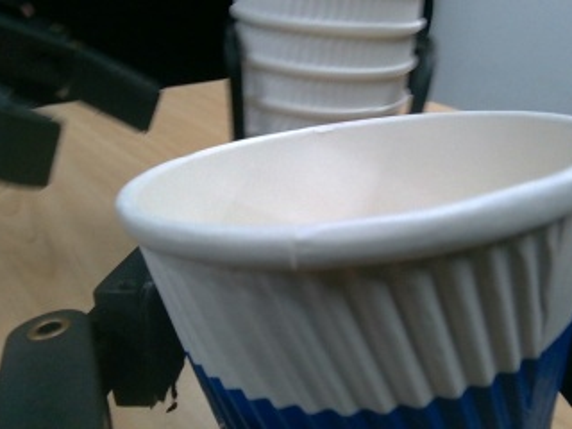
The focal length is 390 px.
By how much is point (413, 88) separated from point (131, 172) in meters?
0.249

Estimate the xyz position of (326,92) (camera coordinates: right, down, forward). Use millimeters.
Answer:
(15, -45, 141)

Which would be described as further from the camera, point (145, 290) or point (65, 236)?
point (65, 236)

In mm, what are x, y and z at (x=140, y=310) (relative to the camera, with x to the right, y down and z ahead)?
(-24, 16, 66)

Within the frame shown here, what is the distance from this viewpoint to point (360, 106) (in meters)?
0.147

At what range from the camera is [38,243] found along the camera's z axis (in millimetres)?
241

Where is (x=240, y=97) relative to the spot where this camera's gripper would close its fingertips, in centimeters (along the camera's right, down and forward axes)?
(-3.4, -5.0, 3.6)

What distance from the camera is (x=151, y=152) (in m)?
0.356

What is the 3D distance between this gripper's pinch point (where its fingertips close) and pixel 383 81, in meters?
0.070

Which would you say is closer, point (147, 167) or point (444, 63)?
point (147, 167)

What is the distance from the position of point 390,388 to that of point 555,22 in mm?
1798

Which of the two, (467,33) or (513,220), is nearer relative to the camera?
(513,220)

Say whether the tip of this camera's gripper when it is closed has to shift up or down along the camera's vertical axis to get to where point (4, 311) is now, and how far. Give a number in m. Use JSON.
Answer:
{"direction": "down", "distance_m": 0.040}

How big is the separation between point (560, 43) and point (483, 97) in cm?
33.6

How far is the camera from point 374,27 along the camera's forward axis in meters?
0.132

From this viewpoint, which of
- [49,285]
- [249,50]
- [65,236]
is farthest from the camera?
[65,236]

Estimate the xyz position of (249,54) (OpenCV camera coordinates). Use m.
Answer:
(-0.013, -0.060, 0.147)

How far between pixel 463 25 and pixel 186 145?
1665mm

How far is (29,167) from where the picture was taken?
0.113 m

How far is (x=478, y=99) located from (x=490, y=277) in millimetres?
1884

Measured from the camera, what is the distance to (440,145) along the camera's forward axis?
83mm

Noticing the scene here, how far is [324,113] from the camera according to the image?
0.471ft

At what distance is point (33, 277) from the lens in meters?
0.216

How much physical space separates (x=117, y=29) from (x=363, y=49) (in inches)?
43.73

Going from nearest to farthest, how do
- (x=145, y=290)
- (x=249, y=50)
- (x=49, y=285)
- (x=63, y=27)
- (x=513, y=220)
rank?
(x=513, y=220) < (x=145, y=290) < (x=249, y=50) < (x=49, y=285) < (x=63, y=27)

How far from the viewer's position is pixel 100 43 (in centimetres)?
104.1

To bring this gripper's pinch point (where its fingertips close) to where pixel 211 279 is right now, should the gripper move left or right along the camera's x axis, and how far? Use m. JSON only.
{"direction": "left", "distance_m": 0.026}
